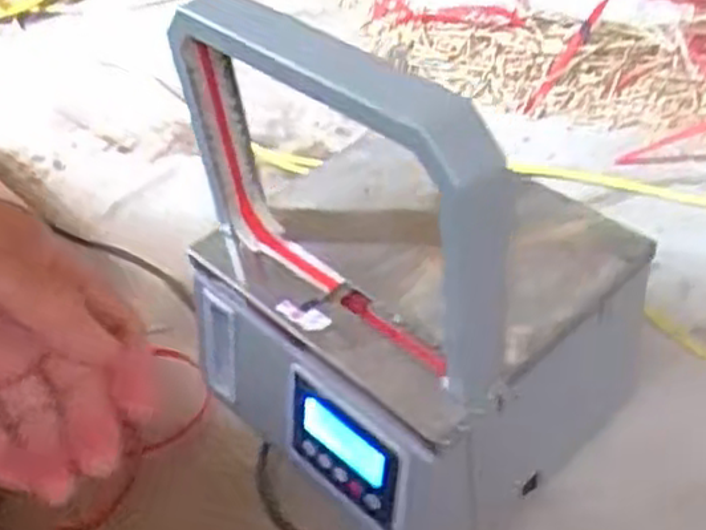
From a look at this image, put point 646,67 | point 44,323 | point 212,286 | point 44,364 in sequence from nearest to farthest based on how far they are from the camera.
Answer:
point 44,323 < point 44,364 < point 212,286 < point 646,67

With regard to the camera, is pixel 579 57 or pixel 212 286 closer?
pixel 212 286

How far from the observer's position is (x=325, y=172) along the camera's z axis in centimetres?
68.7

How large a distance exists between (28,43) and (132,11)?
0.516ft

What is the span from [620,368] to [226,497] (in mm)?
321

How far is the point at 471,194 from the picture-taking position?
18.20 inches

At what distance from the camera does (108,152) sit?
1071mm

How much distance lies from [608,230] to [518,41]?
50.0 centimetres

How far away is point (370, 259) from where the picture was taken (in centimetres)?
62.7

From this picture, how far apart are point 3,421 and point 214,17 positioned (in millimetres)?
264

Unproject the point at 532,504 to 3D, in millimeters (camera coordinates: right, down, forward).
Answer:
(130, 173, 631)

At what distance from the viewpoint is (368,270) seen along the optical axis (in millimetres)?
624

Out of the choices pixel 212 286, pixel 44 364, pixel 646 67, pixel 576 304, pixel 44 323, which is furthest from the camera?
pixel 646 67

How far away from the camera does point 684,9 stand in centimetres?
103.0

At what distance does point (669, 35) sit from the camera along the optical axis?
101.8cm

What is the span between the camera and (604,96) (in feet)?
3.260

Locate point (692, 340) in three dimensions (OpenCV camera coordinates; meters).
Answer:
(0.298, 0.066, 0.762)

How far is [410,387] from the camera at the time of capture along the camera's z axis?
1.762 feet

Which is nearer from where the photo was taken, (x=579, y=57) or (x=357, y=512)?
(x=357, y=512)

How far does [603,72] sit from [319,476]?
617 millimetres

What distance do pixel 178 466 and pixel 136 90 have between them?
0.576 metres

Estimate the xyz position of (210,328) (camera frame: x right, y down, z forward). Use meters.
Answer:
(-0.108, 0.049, 0.682)

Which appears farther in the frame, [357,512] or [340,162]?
[340,162]
